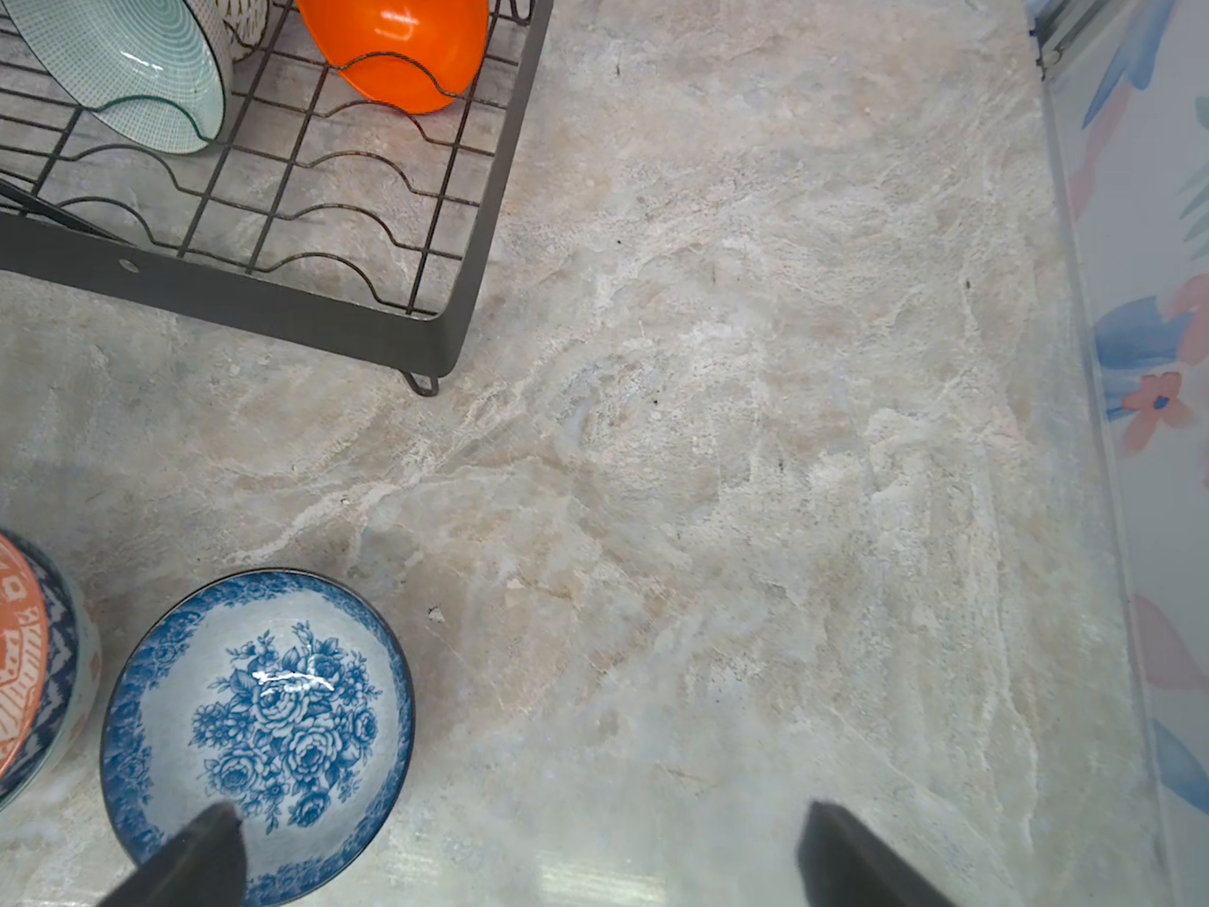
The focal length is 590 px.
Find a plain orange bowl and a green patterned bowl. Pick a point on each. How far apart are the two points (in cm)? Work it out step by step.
Plain orange bowl: at (420, 15), depth ~ 34.3 cm
Green patterned bowl: at (127, 37), depth ~ 33.2 cm
Difference in the image plane ~ 16.4 cm
Depth difference = 34.3 - 33.2 = 1.1 cm
Straight-line distance = sqrt(difference in the image plane**2 + depth difference**2) = sqrt(16.4**2 + 1.1**2) = 16.4 cm
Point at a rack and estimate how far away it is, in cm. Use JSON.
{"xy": [315, 234], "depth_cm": 35.3}
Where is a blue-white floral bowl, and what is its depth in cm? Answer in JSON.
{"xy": [262, 695], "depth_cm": 27.4}
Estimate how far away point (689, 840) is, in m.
0.28
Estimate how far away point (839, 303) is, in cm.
36.5
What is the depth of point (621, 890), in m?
0.27
